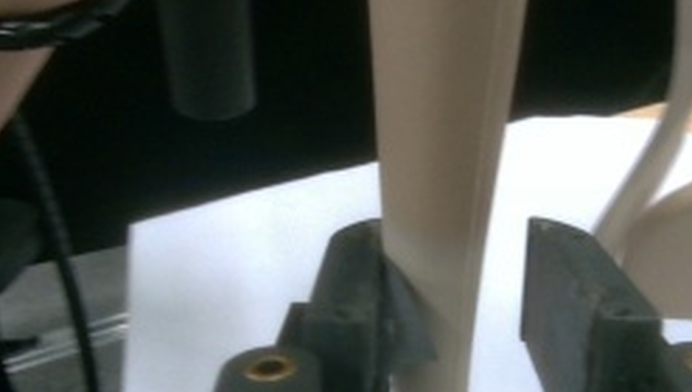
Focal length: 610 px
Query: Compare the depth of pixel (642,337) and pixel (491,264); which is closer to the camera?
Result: pixel (642,337)
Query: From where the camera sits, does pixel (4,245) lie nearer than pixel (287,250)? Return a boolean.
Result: true
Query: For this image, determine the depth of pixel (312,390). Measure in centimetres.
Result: about 6.6 centimeters
